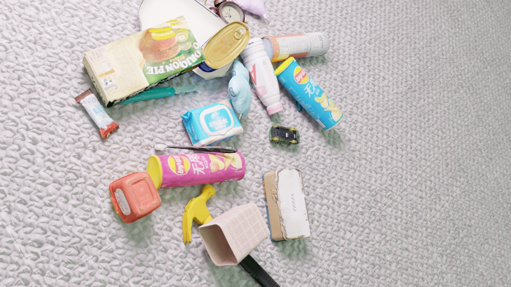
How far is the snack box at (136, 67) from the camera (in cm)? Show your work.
Edges: (92, 82), (193, 36)
Physical span across the line of sight ≈ 23.9 cm
Span in pixels = √((193 − 92)² + (82 − 36)²) = 111 px
Focal length ≈ 420 px
Depth = focal length × physical span ÷ span in pixels = 420 × 23.9 ÷ 111 = 90.4 cm
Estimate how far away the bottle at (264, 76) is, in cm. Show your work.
Edges: (250, 39), (279, 111)
Physical span across the line of sight ≈ 20.1 cm
Span in pixels = √((279 − 250)² + (111 − 39)²) = 78 px
Depth = focal length × physical span ÷ span in pixels = 420 × 20.1 ÷ 78 = 108.2 cm
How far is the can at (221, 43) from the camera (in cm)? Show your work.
Edges: (200, 68), (247, 27)
Physical span across the line of sight ≈ 14.8 cm
Span in pixels = √((247 − 200)² + (68 − 27)²) = 62 px
Depth = focal length × physical span ÷ span in pixels = 420 × 14.8 ÷ 62 = 100.3 cm
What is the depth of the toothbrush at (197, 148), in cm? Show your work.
Edges: (154, 146), (236, 149)
Physical span across the line of sight ≈ 17.8 cm
Span in pixels = √((236 − 154)² + (149 − 146)²) = 82 px
Depth = focal length × physical span ÷ span in pixels = 420 × 17.8 ÷ 82 = 91.2 cm
